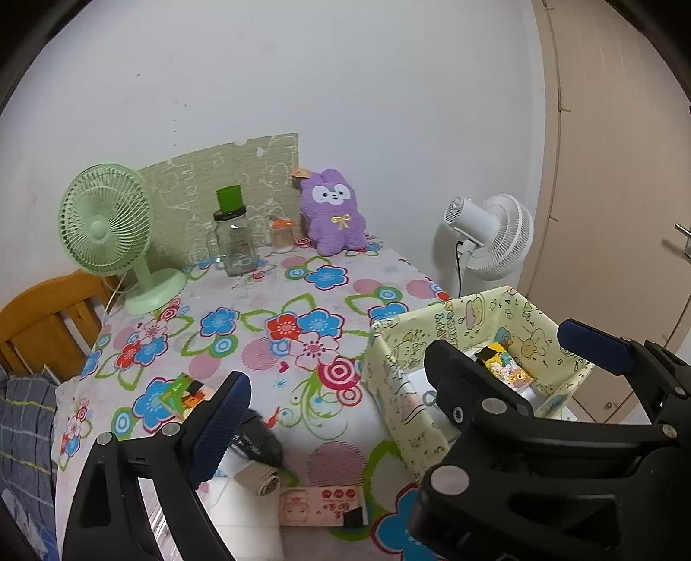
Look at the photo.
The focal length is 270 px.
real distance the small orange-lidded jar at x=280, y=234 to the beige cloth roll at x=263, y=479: 0.527 m
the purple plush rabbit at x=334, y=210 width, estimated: 0.139 m
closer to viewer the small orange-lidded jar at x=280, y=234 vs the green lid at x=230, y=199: the green lid
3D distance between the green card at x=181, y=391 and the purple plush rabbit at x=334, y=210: 0.475 m
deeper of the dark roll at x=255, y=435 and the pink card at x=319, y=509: the dark roll
